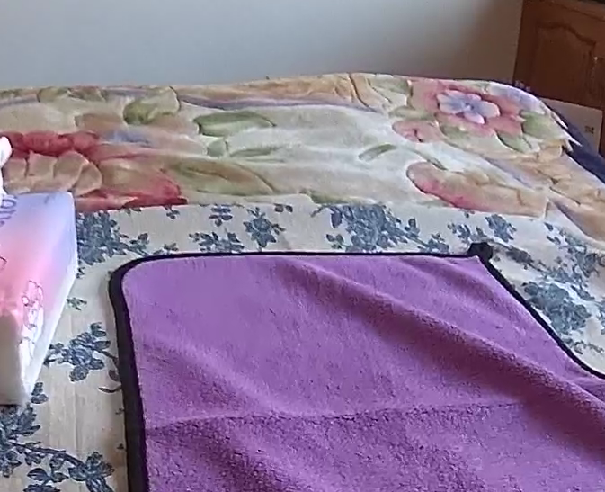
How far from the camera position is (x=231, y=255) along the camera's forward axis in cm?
46.8

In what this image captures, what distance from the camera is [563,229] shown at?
2.037 feet

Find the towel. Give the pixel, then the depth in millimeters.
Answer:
(377, 364), 363 millimeters

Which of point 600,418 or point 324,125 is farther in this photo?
point 324,125

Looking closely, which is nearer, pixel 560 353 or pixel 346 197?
pixel 560 353

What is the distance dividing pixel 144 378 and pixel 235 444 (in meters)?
0.069

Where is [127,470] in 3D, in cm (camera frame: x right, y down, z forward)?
(-7.4, 9.6, 26.8)

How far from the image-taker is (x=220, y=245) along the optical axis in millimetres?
494

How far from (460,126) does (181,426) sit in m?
0.756

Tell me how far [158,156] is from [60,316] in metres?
0.363

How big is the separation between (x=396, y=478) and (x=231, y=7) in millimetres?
1497

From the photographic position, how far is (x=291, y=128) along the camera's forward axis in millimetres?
825

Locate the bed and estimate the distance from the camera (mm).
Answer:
(287, 130), 818 mm

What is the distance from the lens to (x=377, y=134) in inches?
33.07

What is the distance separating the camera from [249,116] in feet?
2.772

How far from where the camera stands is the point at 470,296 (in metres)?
0.455

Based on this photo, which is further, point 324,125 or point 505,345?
point 324,125

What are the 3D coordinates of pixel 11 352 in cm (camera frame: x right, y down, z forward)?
(-13.4, 4.7, 28.5)

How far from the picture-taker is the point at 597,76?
61.57 inches
